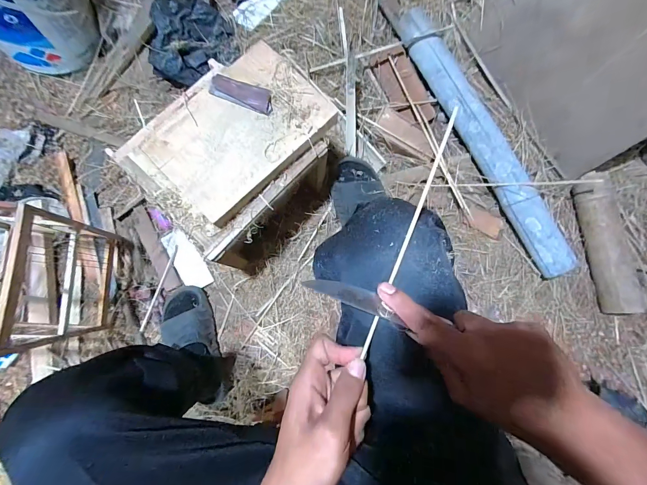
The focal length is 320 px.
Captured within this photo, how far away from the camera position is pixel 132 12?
2.715 ft

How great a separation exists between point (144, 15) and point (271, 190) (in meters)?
0.703

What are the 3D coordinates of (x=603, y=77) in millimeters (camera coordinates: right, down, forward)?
(580, -341, 655)

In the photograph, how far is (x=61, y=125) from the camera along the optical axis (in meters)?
0.822

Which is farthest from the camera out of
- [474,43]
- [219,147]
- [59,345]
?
[474,43]

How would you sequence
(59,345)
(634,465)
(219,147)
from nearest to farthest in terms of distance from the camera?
1. (634,465)
2. (219,147)
3. (59,345)

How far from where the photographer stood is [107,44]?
32.55 inches

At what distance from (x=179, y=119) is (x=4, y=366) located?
2.281ft

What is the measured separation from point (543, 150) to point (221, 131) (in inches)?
30.19

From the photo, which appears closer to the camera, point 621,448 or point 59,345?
point 621,448

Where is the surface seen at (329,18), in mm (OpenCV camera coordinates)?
(16, -593, 837)

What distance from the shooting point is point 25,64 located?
0.792m

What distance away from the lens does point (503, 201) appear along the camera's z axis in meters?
0.752

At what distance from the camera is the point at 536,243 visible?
2.393 ft

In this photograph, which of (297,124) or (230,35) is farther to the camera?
(230,35)

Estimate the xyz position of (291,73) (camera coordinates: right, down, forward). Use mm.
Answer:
(-56, -293, 547)

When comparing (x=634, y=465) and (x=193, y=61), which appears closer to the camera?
(x=634, y=465)

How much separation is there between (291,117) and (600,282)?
804mm

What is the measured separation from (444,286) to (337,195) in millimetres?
476

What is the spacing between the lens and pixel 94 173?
78.2cm

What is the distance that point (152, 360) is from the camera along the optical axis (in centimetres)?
42.3

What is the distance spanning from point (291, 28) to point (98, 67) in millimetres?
517

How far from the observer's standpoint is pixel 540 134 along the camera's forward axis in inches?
30.98
